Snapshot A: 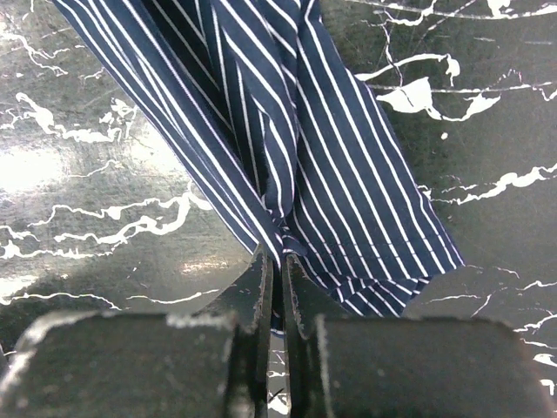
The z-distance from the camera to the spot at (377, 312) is 17 cm.
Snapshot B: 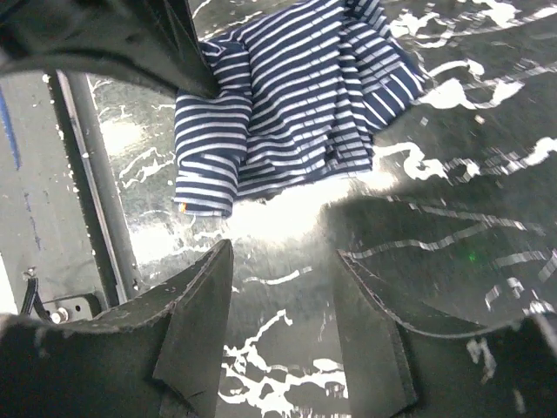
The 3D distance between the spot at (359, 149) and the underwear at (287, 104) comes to 5 cm.
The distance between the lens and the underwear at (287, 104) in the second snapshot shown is 20 cm.
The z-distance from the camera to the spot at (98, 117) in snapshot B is 28 cm.
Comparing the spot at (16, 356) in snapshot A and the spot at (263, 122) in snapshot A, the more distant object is the spot at (263, 122) in snapshot A.
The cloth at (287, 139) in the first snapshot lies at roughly 17 cm from the camera.
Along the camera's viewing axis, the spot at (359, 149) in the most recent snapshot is 21 cm out.
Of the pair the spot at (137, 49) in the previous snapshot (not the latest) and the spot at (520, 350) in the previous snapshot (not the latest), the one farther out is the spot at (137, 49) in the previous snapshot (not the latest).
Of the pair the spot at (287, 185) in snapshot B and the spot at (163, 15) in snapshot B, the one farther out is the spot at (287, 185) in snapshot B.
